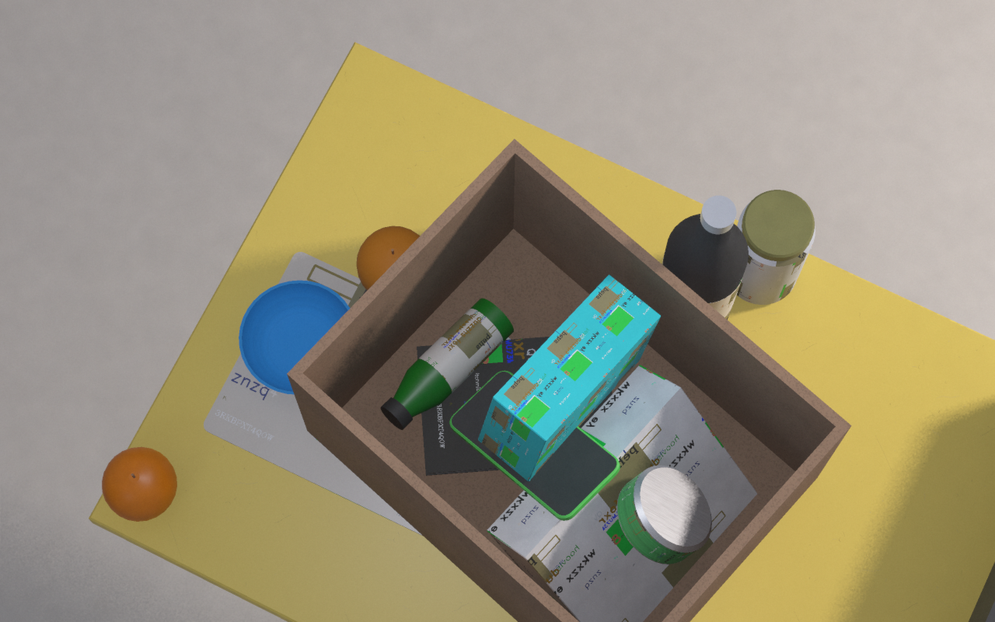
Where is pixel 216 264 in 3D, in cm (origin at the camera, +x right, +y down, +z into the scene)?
(-36.6, -6.0, 289.8)

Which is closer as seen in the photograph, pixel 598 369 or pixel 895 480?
pixel 598 369

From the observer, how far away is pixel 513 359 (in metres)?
2.139

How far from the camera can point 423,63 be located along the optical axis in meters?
2.977

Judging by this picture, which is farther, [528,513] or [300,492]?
[300,492]

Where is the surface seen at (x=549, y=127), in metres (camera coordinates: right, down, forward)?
(0.070, -0.244, 2.952)

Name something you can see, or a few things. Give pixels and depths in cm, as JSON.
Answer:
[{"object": "box", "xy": [567, 377], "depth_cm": 194.2}, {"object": "jar", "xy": [774, 245], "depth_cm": 207.4}]

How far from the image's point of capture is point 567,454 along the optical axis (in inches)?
78.75

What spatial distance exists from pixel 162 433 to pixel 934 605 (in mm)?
767

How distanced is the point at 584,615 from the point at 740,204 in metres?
1.008

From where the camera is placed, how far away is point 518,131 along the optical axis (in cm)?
226.8

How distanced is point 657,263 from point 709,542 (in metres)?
0.285

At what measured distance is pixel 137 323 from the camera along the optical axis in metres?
2.875

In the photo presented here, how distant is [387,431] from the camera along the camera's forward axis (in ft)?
7.134

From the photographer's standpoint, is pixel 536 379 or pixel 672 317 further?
pixel 672 317

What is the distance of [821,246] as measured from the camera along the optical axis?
290.5 centimetres

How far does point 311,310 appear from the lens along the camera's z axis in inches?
86.83

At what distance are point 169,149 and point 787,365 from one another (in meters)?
1.071
